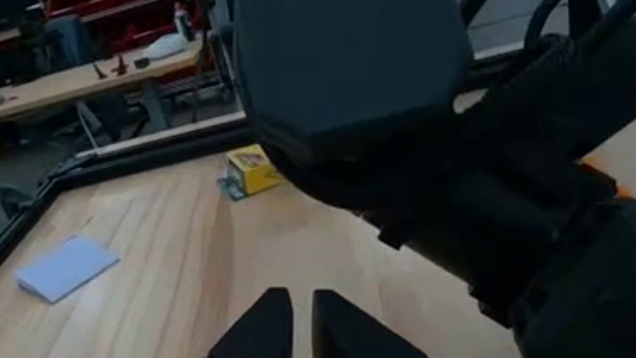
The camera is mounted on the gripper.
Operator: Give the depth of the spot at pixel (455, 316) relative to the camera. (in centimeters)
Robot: 34.6 cm
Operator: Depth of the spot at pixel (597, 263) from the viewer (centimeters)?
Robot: 14.5 cm
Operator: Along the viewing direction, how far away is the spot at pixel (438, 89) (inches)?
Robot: 5.7 in
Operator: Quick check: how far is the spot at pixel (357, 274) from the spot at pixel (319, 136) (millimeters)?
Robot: 280 mm
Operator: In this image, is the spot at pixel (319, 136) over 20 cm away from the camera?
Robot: no
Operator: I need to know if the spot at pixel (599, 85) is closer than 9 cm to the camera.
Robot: no
